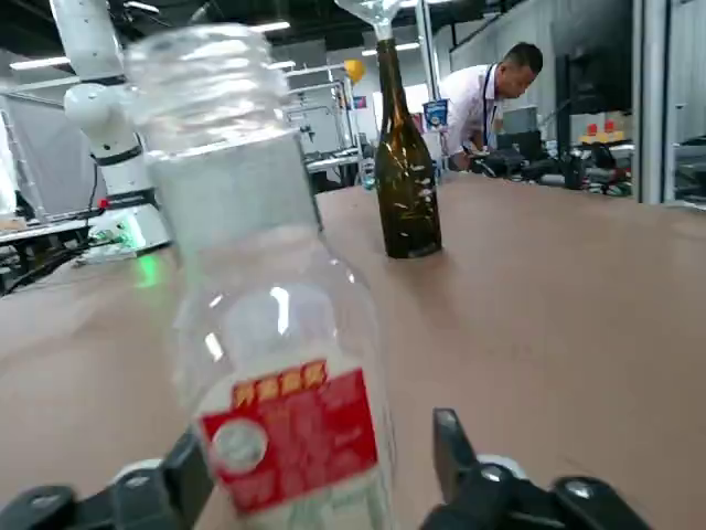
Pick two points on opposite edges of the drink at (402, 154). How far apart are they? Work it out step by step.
True span ≈ 29.2 cm
Opposite edges: (390, 38), (413, 256)
Span in the image = √((413 - 390)² + (256 - 38)²) = 219 px
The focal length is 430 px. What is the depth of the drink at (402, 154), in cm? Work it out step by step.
Depth = focal length × true span / span in the image = 430 × 29.2 / 219 = 57.3 cm
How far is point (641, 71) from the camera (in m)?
0.599
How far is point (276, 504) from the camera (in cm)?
10.1
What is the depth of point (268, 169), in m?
0.100
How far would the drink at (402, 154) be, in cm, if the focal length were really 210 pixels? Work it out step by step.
Depth = focal length × true span / span in the image = 210 × 29.2 / 219 = 28.0 cm
